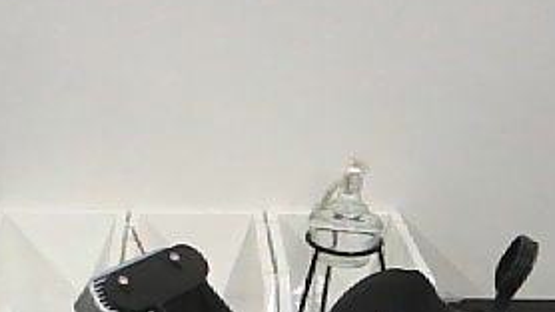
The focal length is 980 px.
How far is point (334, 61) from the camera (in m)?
1.069
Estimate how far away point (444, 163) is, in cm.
110.9
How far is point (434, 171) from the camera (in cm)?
111.1
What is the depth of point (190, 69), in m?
1.075
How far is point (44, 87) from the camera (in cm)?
108.2
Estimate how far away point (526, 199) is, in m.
1.135
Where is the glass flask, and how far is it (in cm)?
(348, 225), 101.4 cm
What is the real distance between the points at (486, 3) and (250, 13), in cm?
25.2
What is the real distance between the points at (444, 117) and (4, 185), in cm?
50.1
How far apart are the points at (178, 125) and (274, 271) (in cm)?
22.1
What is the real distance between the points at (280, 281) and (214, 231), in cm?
18.5
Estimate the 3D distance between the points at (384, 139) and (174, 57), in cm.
25.1
